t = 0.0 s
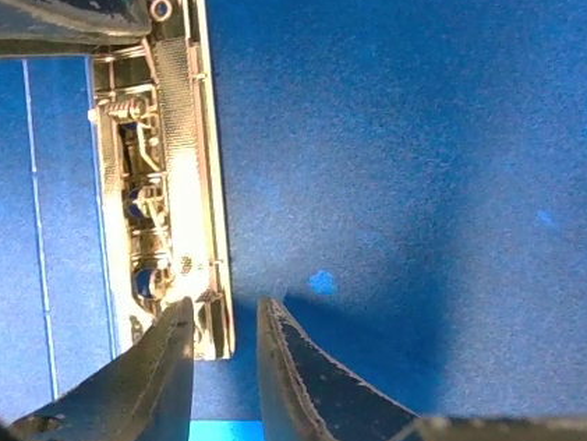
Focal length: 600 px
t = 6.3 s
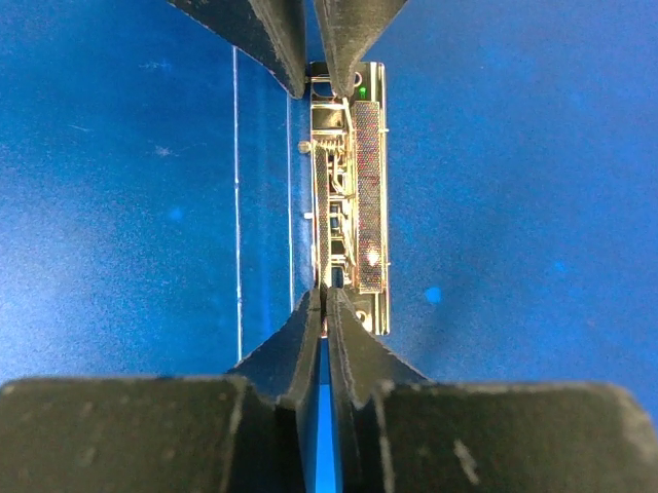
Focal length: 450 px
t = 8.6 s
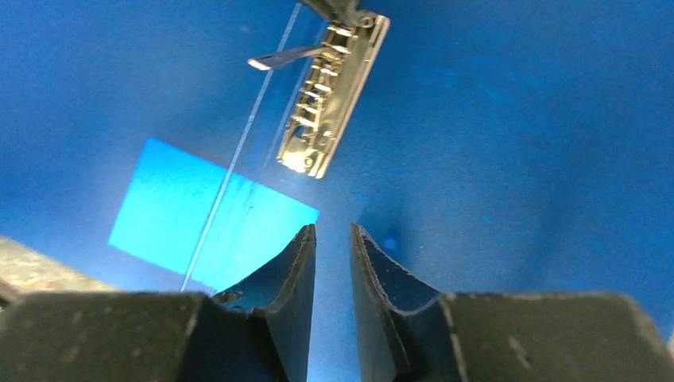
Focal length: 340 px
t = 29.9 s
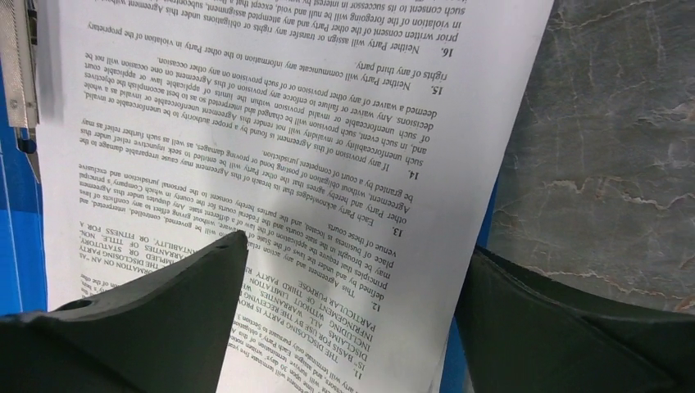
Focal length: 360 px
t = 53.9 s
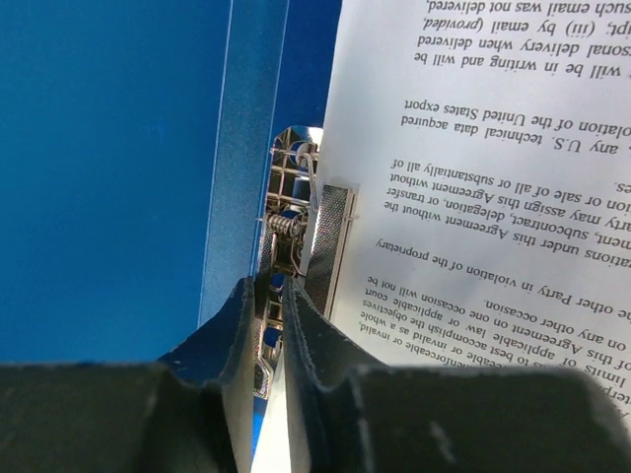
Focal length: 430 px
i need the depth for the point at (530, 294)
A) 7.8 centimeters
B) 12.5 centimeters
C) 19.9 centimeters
B
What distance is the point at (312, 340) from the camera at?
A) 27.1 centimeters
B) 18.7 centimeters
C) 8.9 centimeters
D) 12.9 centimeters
C
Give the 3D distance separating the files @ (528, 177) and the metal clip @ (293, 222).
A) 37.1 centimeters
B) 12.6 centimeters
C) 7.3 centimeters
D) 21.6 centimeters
C
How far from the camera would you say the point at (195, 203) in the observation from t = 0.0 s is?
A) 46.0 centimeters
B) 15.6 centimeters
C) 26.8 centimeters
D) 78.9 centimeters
B
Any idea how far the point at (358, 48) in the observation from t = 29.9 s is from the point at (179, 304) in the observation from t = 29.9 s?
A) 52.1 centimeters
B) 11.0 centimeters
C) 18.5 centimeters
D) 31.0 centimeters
B
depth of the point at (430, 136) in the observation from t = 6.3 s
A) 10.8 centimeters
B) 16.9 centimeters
B
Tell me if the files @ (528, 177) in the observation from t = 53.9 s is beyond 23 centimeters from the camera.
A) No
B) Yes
A
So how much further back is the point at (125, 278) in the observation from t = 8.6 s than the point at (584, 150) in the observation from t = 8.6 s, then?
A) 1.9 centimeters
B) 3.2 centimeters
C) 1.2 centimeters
B
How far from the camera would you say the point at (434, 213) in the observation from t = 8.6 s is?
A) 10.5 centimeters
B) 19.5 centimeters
B
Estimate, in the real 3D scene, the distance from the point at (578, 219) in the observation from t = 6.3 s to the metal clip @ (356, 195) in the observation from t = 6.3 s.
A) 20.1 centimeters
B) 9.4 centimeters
B
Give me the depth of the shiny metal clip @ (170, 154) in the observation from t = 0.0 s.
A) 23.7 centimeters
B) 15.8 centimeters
B
